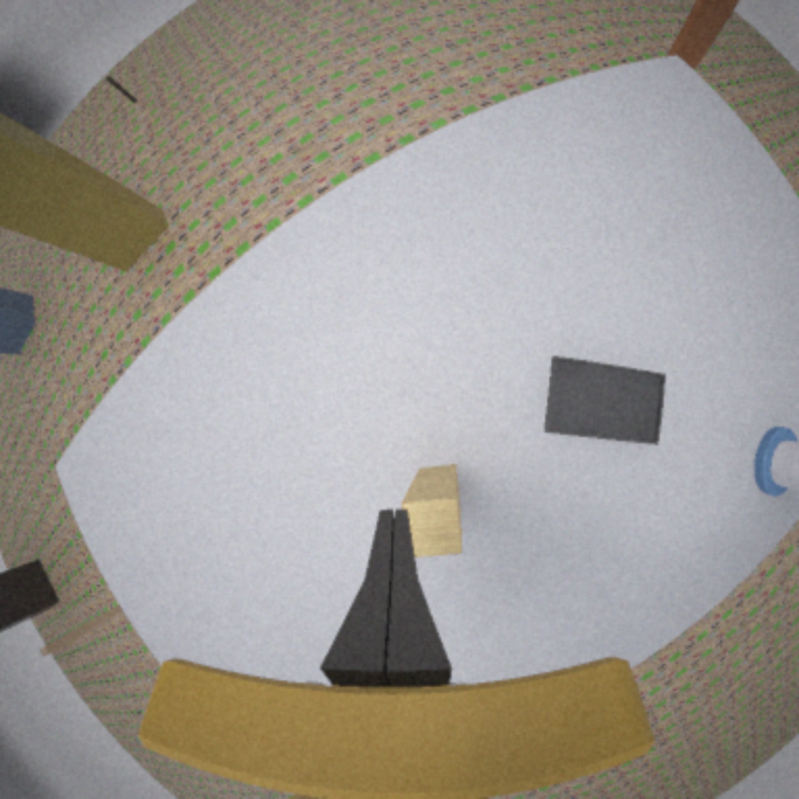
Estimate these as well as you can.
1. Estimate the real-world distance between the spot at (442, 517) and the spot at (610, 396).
approx. 225 mm
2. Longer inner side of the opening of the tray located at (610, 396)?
approx. 126 mm
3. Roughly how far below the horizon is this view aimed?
approx. 81°
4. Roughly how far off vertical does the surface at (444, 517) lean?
approx. 90°
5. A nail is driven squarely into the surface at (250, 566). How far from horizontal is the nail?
approx. 90°
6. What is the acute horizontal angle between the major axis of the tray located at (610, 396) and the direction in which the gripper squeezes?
approx. 10°
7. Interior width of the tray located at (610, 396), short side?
approx. 70 mm
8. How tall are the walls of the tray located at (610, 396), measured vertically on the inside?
approx. 8 mm
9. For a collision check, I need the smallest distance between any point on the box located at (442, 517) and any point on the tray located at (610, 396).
approx. 93 mm
